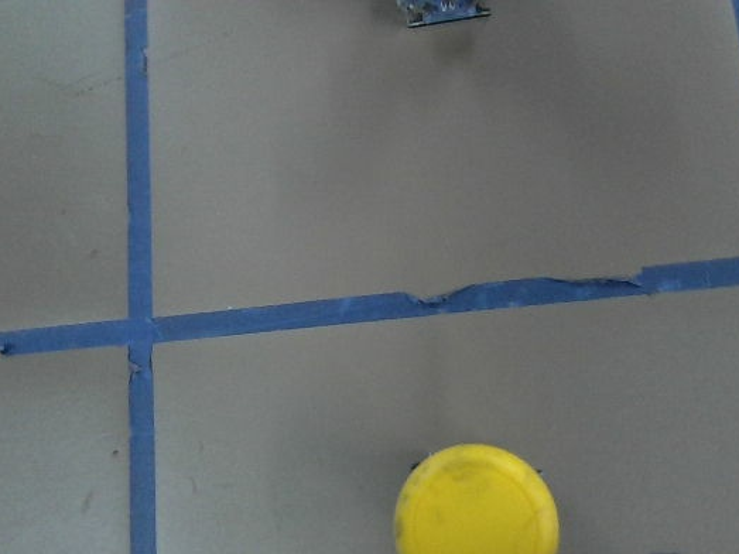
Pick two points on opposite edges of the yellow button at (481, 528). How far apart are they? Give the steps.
Physical size: about 3.8 cm
Endpoints: (394, 528), (558, 528)
Size in the image = 558 - 394 = 164 px
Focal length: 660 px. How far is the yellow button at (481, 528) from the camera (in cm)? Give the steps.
Depth = focal length * physical size / size in the image = 660 * 3.8 / 164 = 15.3 cm
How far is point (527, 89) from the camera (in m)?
0.243
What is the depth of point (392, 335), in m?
0.237
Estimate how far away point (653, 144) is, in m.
0.234
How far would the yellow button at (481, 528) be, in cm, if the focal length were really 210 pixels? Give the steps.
Depth = focal length * physical size / size in the image = 210 * 3.8 / 164 = 4.9 cm
